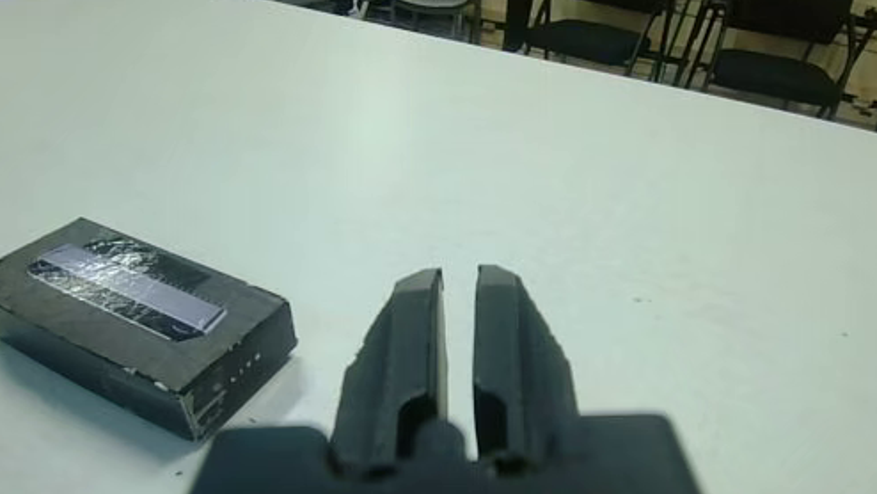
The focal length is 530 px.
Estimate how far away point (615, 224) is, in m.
0.338
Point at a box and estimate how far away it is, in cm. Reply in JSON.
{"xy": [173, 338], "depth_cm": 18.8}
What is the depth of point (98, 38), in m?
0.546
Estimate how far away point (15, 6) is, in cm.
61.4
